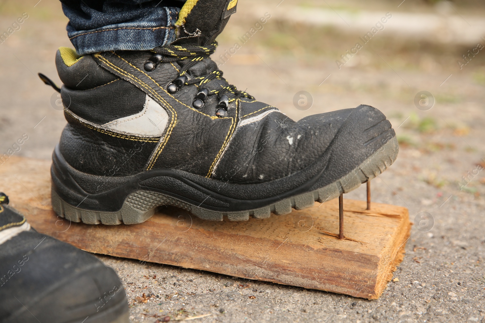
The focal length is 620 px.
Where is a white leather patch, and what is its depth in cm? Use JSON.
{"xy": [142, 121], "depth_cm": 54.7}
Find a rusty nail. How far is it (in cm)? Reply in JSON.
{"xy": [341, 216], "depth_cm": 56.2}
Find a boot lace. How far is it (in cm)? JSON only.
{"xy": [191, 75], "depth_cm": 55.6}
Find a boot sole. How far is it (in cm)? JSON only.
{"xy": [282, 207], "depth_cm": 53.0}
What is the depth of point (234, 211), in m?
0.546
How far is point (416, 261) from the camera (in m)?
0.613
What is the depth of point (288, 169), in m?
0.530
